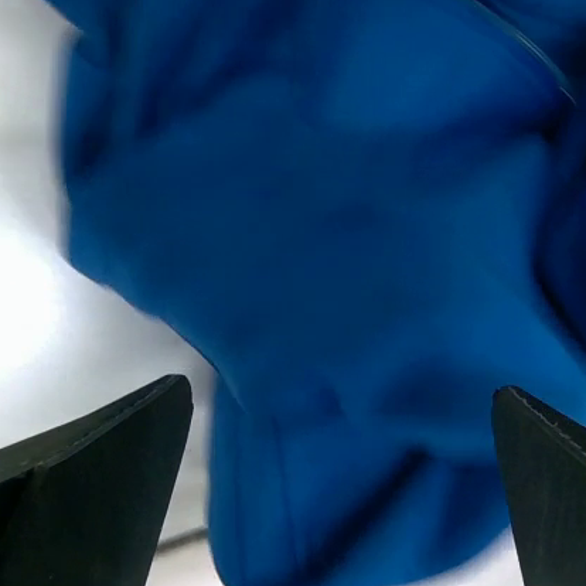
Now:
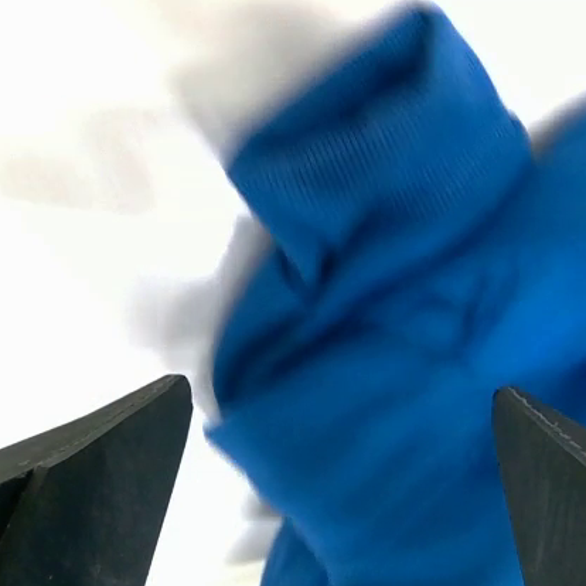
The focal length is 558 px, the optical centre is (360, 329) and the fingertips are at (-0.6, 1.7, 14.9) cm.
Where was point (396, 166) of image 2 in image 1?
out of view
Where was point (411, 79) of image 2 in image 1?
out of view
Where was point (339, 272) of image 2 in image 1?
[129, 32]
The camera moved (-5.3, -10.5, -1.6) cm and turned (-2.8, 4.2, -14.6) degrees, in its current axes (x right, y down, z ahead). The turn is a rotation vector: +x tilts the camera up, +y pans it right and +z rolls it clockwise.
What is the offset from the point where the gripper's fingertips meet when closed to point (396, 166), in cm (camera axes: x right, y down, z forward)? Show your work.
Match in image 1: out of view, so can't triangulate
Depth ≈ 16.9 cm
Right of the camera = (x − centre x) × depth / focal length = (396 − 360) × 16.9 / 558 = 1.1 cm
Down from the camera = (y − centre y) × depth / focal length = (166 − 329) × 16.9 / 558 = -4.9 cm
From the fingertips = (right, down, depth) − fingertips = (1.1, -4.9, 16.9) − (-0.6, 1.7, 14.9) = (1.7, -6.6, 2.0) cm
Is that point where the fingertips would close? no
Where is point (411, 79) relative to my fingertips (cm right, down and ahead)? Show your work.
Match in image 1: out of view, so can't triangulate
Depth ≈ 16.2 cm
Right of the camera = (x − centre x) × depth / focal length = (411 − 360) × 16.2 / 558 = 1.5 cm
Down from the camera = (y − centre y) × depth / focal length = (79 − 329) × 16.2 / 558 = -7.3 cm
From the fingertips = (right, down, depth) − fingertips = (1.5, -7.3, 16.2) − (-0.6, 1.7, 14.9) = (2.1, -9.0, 1.3) cm
Is that point where the fingertips would close? no
